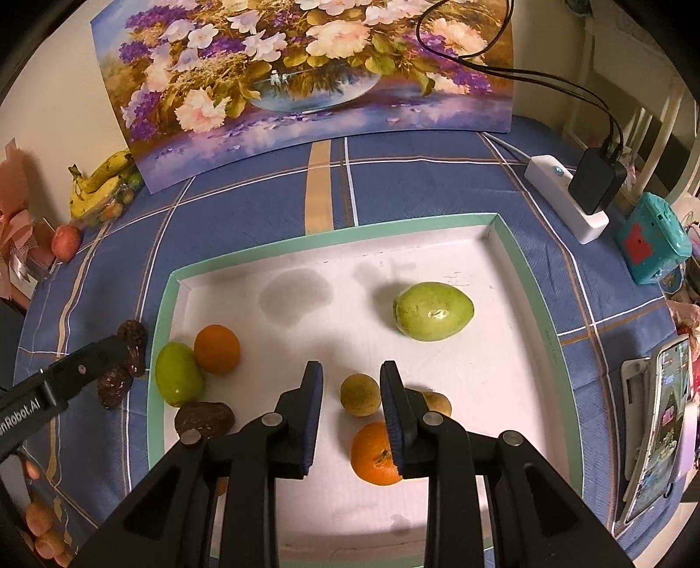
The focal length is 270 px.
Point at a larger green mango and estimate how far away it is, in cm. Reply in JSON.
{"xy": [433, 310], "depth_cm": 15.5}
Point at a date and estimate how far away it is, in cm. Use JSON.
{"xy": [204, 419], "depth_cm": 14.7}
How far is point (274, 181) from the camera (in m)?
0.283
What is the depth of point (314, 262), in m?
0.221
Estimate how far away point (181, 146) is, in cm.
29.4
